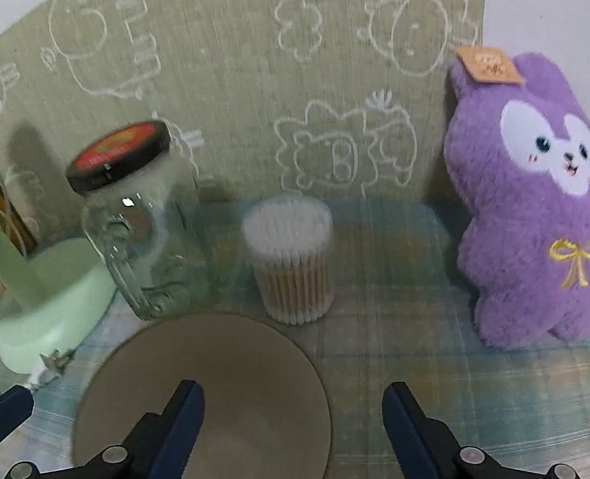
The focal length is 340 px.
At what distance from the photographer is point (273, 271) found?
0.21m

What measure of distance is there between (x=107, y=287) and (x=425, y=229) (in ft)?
0.98

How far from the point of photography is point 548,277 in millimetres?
169

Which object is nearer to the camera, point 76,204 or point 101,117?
point 101,117

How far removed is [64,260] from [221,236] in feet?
0.58

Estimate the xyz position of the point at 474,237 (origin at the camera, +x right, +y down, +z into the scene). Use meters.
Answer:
(0.121, -0.006, 0.209)

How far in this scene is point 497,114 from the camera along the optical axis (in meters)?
0.18

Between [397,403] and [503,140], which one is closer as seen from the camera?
[397,403]

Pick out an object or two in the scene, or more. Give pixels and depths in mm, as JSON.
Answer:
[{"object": "bench", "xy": [488, 419], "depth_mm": 164}]

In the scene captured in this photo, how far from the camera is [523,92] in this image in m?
0.18

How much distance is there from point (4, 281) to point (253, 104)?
0.29 metres

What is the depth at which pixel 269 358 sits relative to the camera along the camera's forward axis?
15.1cm

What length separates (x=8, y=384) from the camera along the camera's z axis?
0.715 ft

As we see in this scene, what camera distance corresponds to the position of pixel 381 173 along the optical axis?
12.14 inches

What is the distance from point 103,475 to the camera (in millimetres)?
55

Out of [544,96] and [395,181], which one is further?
[395,181]

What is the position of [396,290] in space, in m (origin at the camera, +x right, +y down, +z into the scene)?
(0.078, 0.038, 0.251)

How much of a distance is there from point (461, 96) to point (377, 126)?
0.08m
